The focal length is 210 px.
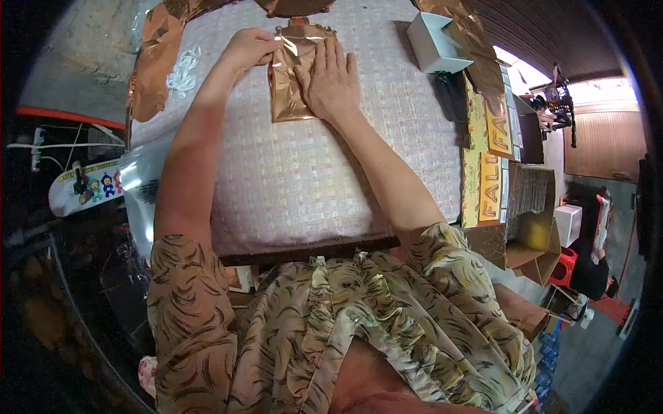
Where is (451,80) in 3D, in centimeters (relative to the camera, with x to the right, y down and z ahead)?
(26.5, -26.9, 33.9)

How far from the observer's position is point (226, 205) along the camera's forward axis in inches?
13.80

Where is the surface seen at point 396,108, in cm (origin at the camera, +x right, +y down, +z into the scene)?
(12.9, -18.2, 35.2)

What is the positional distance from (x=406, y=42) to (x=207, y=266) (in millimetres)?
534

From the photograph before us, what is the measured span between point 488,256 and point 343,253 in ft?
2.586

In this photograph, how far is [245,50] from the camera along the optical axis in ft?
0.739

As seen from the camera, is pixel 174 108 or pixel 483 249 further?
pixel 483 249

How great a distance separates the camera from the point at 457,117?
0.355 m

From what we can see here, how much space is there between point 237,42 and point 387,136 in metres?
0.300

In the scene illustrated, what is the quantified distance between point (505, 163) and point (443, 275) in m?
0.365

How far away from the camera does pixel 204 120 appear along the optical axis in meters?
0.223

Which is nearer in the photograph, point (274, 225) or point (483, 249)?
point (274, 225)

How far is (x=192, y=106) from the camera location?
214 mm

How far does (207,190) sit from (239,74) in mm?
177

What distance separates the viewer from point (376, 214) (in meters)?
0.372

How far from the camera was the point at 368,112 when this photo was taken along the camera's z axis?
354mm

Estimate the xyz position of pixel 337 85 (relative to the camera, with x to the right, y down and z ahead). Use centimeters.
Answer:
(1.7, -20.0, 31.2)

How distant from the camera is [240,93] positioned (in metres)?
0.329

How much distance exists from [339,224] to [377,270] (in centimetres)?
11.8

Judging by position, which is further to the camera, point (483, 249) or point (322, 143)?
point (483, 249)

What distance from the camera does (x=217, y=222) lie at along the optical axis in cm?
35.0
